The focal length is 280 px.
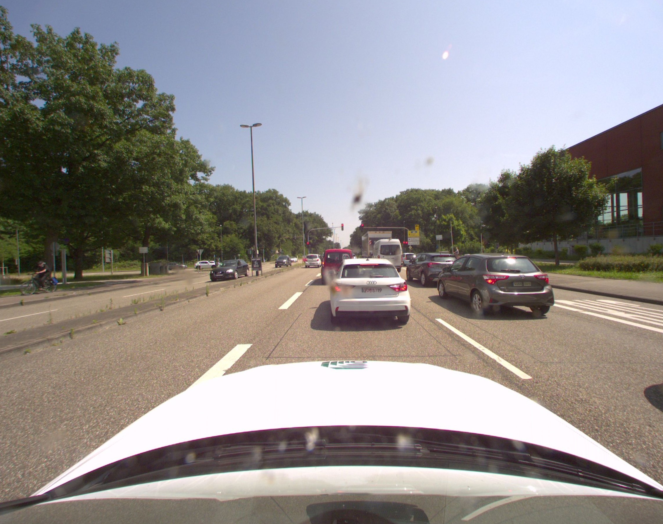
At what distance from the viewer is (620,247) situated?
20984 mm

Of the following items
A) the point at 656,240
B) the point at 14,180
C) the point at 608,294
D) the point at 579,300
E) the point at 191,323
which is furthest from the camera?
the point at 656,240

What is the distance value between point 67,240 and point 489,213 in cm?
4292

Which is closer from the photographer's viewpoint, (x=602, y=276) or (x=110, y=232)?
(x=602, y=276)

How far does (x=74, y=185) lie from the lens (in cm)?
1785

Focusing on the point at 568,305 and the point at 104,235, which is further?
the point at 104,235

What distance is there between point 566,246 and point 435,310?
104ft

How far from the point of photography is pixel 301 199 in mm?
43815

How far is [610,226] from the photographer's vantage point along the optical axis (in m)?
24.3

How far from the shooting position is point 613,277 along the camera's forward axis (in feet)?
40.8

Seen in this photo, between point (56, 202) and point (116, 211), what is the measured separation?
317 cm

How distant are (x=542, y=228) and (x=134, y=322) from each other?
2246 cm

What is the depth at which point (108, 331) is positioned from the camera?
19.5ft

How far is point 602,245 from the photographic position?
897 inches

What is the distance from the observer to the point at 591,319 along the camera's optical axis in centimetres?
616

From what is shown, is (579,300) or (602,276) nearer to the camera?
(579,300)

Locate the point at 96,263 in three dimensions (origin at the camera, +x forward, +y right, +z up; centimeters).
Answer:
(7120, -5747, -24)

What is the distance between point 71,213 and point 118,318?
16.6 meters

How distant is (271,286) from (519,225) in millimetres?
20192

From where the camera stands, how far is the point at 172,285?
19557mm

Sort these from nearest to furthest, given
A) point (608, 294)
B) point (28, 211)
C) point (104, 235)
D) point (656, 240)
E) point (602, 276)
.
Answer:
1. point (608, 294)
2. point (602, 276)
3. point (28, 211)
4. point (656, 240)
5. point (104, 235)

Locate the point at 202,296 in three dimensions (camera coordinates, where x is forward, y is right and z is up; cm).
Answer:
(1033, -462, -122)

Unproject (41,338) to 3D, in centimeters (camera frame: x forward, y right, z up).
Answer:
(506, -497, -128)
